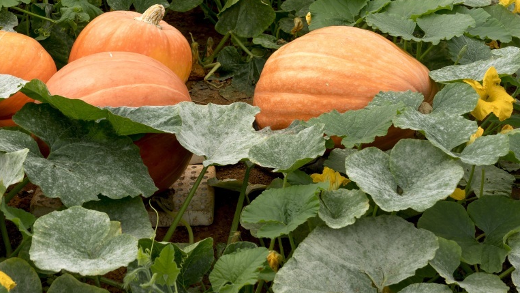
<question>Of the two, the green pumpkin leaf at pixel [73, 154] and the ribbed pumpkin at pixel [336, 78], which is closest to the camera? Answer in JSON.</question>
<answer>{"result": "green pumpkin leaf"}</answer>
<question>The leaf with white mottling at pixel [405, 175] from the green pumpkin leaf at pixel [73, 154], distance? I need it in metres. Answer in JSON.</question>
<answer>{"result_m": 0.68}</answer>
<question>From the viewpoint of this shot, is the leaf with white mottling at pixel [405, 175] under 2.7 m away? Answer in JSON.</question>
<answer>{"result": true}</answer>
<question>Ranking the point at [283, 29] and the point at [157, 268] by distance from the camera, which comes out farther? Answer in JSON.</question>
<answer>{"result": "point at [283, 29]"}</answer>
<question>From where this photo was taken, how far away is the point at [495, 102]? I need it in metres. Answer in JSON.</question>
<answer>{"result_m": 2.27}</answer>
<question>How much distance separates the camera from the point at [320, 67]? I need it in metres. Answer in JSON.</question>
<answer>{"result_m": 2.53}</answer>
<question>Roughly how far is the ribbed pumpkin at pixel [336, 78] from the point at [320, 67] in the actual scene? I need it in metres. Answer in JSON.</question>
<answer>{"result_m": 0.05}</answer>
